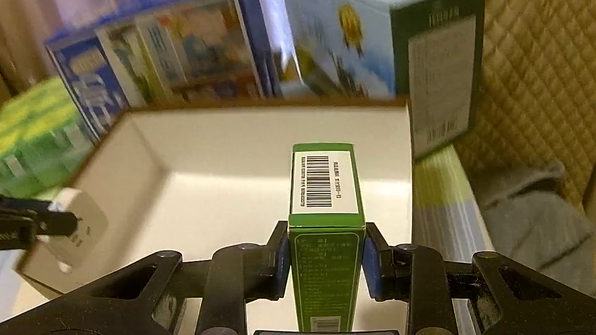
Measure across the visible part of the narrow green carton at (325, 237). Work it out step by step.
True span ≈ 2.2 cm
Endpoints: (289, 237), (364, 237)
Span in the image = 364 − 289 = 75 px
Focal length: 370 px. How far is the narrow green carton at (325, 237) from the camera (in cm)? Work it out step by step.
Distance from the camera = focal length × true span ÷ span in the image = 370 × 2.2 ÷ 75 = 10.9 cm
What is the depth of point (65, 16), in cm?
124.1
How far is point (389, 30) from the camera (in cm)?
30.9
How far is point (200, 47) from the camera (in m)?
0.39
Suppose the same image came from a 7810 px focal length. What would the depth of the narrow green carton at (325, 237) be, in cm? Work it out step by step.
Distance from the camera = focal length × true span ÷ span in the image = 7810 × 2.2 ÷ 75 = 229.1 cm
